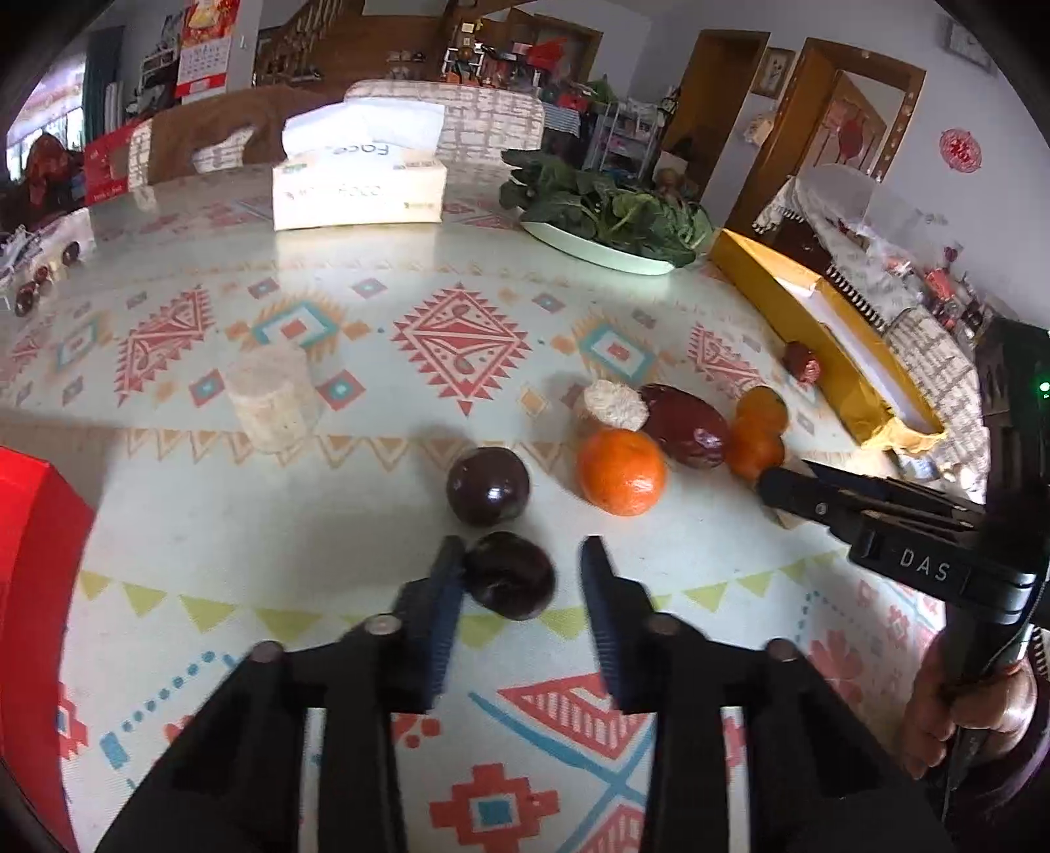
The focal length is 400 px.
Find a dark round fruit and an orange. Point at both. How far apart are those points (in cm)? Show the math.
Dark round fruit: at (508, 573), depth ≈ 11.0 cm
Orange: at (621, 472), depth ≈ 13.9 cm
Difference in the image plane ≈ 4.7 cm
Depth difference = 13.9 - 11.0 = 2.9 cm
Straight-line distance = sqrt(difference in the image plane^2 + depth difference^2) = sqrt(4.7^2 + 2.9^2) = 5.5 cm
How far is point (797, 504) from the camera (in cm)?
14.5
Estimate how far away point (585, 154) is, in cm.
308.3
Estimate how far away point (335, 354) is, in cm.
17.7
